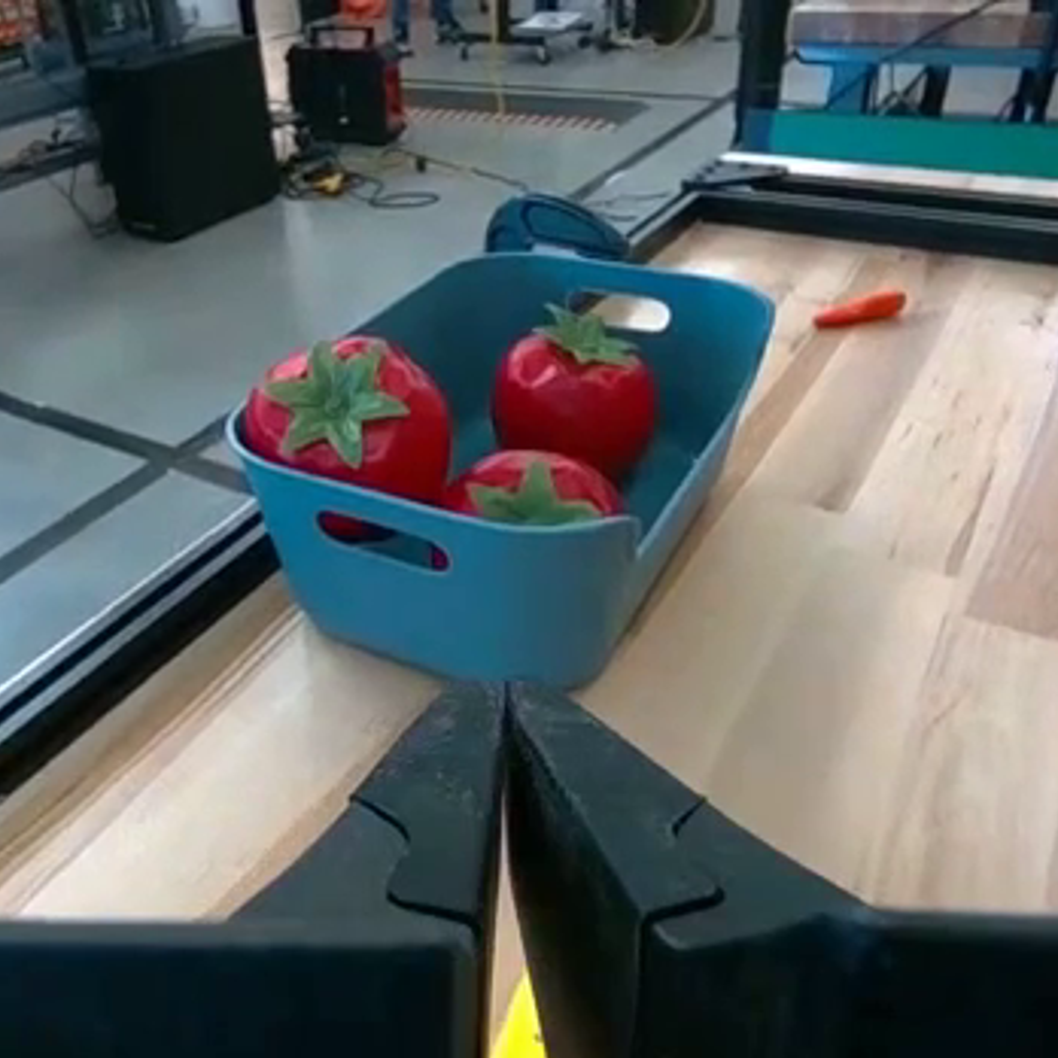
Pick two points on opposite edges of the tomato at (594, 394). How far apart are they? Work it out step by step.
Actual size ≈ 6.4 cm
Endpoints: (502, 367), (654, 412)
Apparent size = √((654 − 502)² + (412 − 367)²) = 159 px
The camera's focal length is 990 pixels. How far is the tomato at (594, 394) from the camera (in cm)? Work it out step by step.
Distance = focal length × actual size / apparent size = 990 × 6.4 / 159 = 39.8 cm
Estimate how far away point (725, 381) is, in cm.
41.2
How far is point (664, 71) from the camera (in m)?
5.297
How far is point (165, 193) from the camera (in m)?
3.601
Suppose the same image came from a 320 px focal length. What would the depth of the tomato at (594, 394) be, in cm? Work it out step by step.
Distance = focal length × actual size / apparent size = 320 × 6.4 / 159 = 12.9 cm
